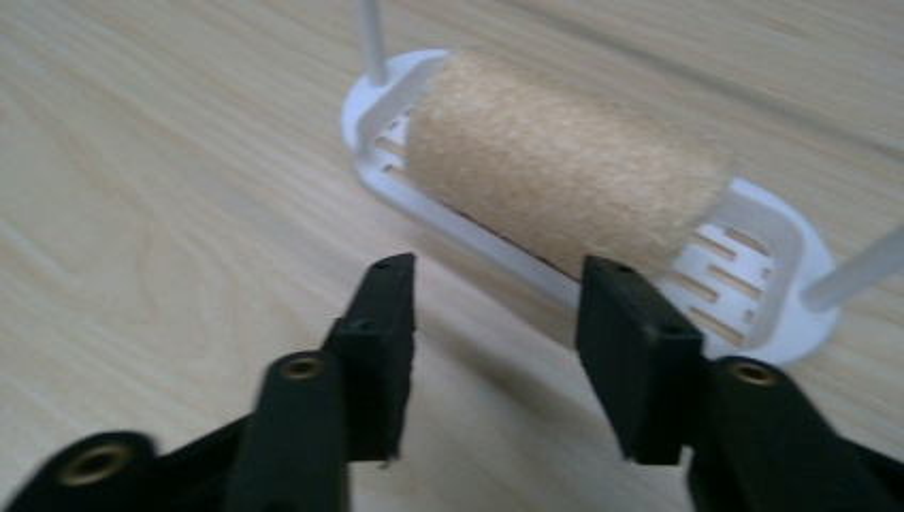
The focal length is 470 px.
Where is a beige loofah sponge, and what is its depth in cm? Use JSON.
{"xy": [583, 178], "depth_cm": 11.2}
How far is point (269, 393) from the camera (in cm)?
6.1
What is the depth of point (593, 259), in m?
0.112
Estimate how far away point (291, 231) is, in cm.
15.7
